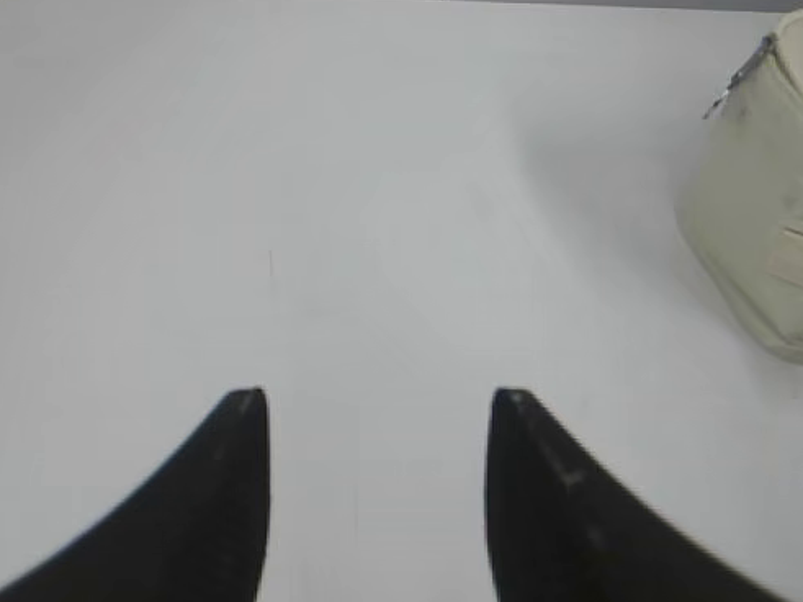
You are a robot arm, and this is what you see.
In this wrist-cam shot, is the bag at (794, 218) on the left or the right side of the fingers? Tell me briefly. Answer: Going by the photo, right.
Determine if the end effector, advanced 35 cm along its pointing direction, would still be short of the bag at (794, 218). Write 1 for yes and 0 for no. Answer: 0
